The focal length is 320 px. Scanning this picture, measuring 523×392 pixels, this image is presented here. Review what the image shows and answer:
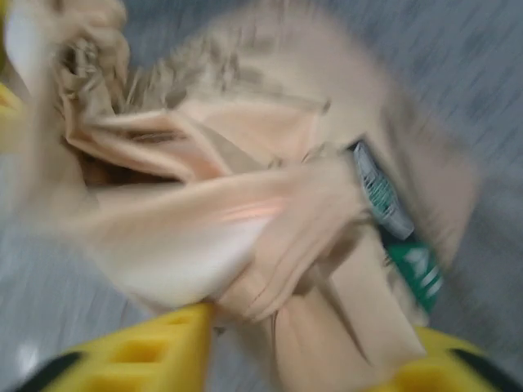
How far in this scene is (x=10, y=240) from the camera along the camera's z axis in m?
0.34

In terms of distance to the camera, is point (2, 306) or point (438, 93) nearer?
point (2, 306)

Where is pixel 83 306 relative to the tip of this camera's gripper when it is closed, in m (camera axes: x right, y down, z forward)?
(-0.177, 0.073, 0.217)

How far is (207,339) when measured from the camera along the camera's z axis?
88mm

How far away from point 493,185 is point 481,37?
0.676ft

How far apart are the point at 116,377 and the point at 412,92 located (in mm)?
595

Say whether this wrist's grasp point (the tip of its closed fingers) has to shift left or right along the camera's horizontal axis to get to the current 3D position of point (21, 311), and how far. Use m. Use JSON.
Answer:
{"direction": "left", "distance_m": 0.233}

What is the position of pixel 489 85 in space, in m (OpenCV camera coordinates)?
(0.327, -0.161, 0.456)

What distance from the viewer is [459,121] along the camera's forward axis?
49.4cm

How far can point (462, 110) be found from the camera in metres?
0.50

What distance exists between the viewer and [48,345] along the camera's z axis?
290 millimetres

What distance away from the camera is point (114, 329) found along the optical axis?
300 mm

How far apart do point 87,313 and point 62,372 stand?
29.3 cm

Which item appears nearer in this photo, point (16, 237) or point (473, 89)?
point (16, 237)

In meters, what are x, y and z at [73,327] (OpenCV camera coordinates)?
(-0.180, 0.124, 0.299)

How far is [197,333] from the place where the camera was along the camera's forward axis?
0.252 feet

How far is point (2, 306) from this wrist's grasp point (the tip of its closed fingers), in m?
0.34

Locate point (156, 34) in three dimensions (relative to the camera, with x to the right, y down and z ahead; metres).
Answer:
(-0.195, -0.298, 0.583)

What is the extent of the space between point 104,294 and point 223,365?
0.14 m

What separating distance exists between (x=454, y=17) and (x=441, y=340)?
21.20 inches

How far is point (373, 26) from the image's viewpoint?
572 millimetres

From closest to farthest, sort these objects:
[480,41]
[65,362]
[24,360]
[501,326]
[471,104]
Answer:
[65,362]
[24,360]
[501,326]
[480,41]
[471,104]

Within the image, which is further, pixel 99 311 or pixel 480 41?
pixel 480 41

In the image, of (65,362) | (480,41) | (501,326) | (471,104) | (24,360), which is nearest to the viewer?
(65,362)

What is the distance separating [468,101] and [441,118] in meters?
0.05

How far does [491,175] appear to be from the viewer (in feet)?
1.42

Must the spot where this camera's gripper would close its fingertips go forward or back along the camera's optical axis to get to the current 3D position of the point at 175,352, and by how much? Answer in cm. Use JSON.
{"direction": "back", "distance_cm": 2.8}
